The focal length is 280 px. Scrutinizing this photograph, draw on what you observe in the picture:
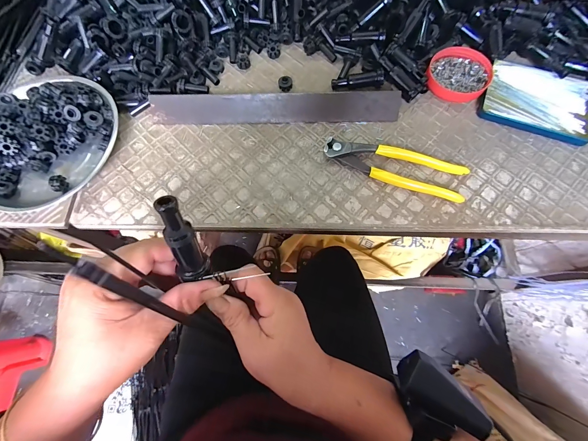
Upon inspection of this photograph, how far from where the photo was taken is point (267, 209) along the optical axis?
0.33 meters

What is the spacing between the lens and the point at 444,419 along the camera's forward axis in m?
0.22

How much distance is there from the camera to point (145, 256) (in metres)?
0.18

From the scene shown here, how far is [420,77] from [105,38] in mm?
424

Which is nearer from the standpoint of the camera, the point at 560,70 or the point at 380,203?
the point at 380,203

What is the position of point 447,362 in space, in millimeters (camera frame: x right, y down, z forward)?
(537, 496, 982)

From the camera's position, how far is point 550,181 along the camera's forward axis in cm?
33.4

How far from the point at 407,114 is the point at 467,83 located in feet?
0.30

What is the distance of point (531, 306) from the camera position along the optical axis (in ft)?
2.98

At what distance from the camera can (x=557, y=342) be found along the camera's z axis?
2.680 feet

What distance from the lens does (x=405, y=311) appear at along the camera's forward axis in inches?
40.44

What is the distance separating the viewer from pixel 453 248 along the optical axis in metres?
1.11

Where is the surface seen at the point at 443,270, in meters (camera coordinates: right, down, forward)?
(0.551, 0.183, 1.035)

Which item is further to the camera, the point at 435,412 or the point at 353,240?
the point at 353,240

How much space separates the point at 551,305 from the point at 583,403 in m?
0.25

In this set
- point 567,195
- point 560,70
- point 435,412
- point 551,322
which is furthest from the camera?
point 551,322

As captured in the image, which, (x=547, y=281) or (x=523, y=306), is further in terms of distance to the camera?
(x=523, y=306)

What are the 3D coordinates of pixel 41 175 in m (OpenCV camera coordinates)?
(-0.314, -0.056, 0.349)

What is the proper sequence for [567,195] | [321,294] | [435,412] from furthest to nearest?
1. [321,294]
2. [567,195]
3. [435,412]

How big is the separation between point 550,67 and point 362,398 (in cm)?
46.7

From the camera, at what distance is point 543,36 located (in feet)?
1.25

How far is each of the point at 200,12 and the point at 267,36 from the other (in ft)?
0.32

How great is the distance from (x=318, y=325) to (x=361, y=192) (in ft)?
0.99
